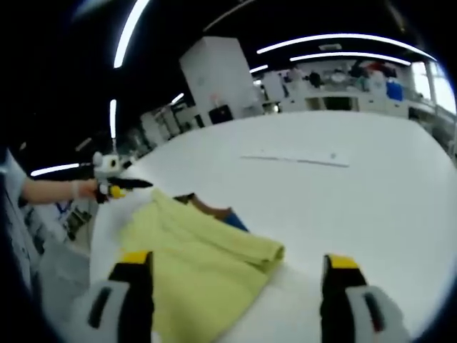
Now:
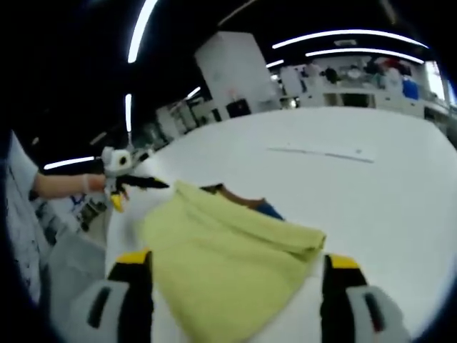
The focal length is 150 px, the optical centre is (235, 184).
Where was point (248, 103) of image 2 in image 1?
[231, 108]
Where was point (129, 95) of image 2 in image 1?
[114, 101]
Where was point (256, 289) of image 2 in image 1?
[221, 298]
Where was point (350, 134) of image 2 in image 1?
[327, 139]
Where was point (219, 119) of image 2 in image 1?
[202, 125]
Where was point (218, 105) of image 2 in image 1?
[200, 111]
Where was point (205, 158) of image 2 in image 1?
[183, 167]
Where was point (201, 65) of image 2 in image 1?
[185, 71]
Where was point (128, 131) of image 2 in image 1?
[113, 137]
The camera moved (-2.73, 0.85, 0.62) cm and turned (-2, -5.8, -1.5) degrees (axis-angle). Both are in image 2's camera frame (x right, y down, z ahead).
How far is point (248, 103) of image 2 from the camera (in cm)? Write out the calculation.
Same point in image 1: (231, 108)
Lens distortion: too large to triangulate
Depth by eye: about 246.5 cm
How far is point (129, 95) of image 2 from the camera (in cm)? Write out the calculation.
Same point in image 1: (114, 101)
Lens distortion: too large to triangulate
Depth by eye: about 286.5 cm
